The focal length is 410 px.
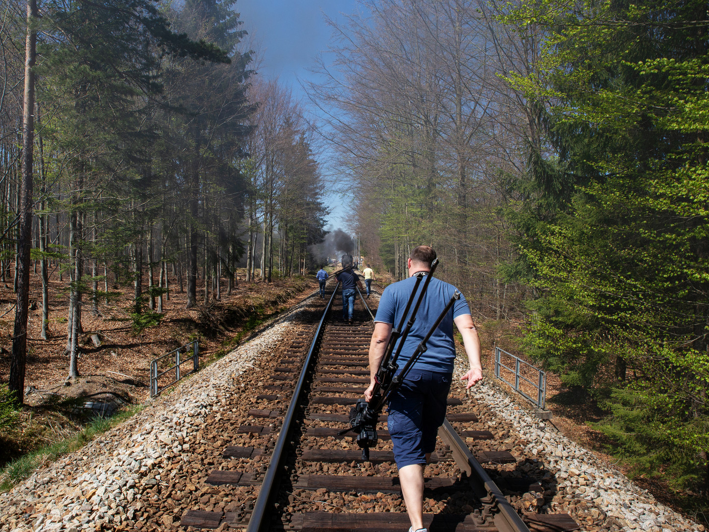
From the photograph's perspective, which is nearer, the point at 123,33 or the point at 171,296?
the point at 123,33

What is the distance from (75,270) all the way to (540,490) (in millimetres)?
12009

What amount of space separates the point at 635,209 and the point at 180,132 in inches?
684

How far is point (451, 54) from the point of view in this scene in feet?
49.3

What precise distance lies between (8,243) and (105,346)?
497cm

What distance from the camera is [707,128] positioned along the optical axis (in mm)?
5927

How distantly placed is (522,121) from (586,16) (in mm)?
5400

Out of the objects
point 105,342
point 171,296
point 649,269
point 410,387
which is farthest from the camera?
point 171,296

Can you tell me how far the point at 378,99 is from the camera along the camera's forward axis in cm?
1773

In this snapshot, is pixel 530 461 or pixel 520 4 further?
pixel 520 4

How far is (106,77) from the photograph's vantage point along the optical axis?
1090 cm

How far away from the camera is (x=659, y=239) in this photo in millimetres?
7611

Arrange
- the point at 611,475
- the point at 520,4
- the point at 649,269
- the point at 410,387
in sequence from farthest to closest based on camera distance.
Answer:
the point at 520,4 → the point at 649,269 → the point at 611,475 → the point at 410,387

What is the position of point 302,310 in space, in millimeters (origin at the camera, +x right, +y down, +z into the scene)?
(-2239, 1881, 17373)

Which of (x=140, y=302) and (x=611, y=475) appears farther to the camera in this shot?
(x=140, y=302)

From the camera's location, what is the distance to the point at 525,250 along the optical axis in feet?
31.7

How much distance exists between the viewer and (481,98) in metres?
14.9

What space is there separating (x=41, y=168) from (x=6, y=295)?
919 cm

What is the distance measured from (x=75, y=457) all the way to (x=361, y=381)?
4.18m

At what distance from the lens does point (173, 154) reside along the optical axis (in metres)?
16.4

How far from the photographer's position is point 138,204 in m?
13.7

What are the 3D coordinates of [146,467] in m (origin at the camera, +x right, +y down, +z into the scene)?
(-2.03, 1.97, 3.97)

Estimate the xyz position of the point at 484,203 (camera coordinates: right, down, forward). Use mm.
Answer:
(5160, -2488, 16099)
